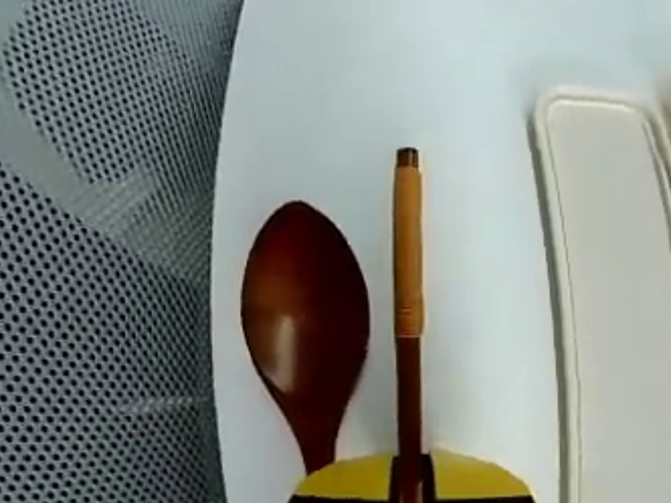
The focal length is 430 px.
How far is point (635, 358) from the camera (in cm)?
12.9
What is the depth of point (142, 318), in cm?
13.3
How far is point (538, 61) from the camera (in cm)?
16.0
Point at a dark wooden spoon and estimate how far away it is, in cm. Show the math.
Pixel: (306, 306)
Endpoints: (245, 337), (368, 337)
Apparent size = 368 - 245 = 123 px
True size ≈ 3.8 cm
Depth = focal length · true size / apparent size = 430 · 3.8 / 123 = 13.3 cm
